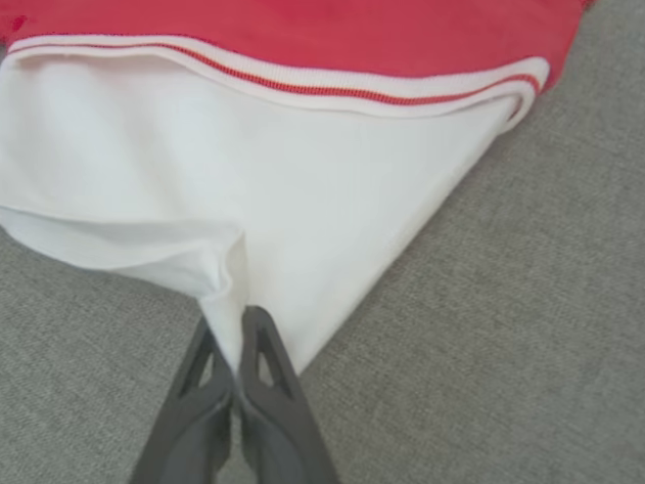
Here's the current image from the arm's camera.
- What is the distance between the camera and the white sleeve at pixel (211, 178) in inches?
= 5.2
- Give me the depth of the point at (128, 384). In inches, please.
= 4.7
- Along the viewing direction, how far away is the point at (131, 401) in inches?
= 4.6
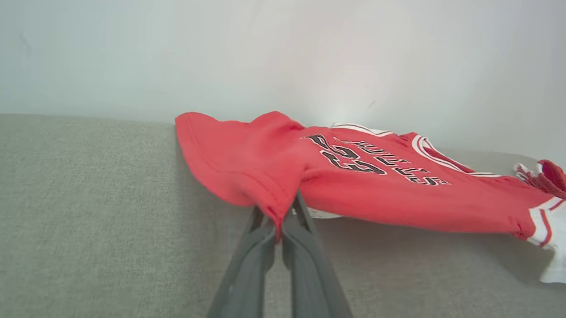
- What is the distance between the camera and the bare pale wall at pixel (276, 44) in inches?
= 16.0
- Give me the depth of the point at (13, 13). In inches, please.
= 11.8
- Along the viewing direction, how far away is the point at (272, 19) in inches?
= 15.1
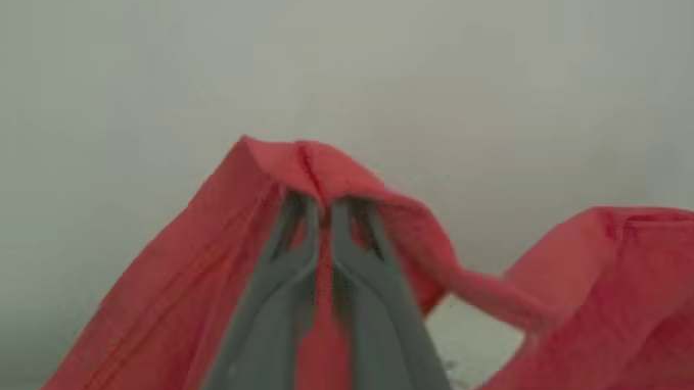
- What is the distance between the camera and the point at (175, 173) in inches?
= 13.4
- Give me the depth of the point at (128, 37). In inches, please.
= 11.0
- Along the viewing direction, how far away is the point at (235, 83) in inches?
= 12.2
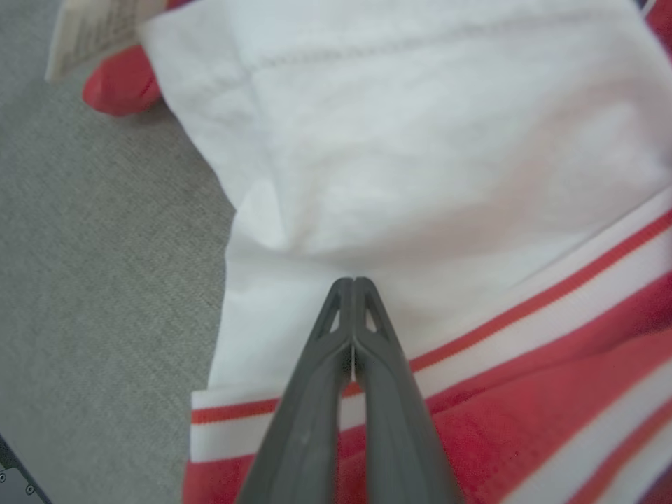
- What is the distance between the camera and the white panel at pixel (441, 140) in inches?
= 2.6
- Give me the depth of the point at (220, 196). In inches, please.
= 4.6
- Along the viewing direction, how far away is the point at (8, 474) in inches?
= 12.2
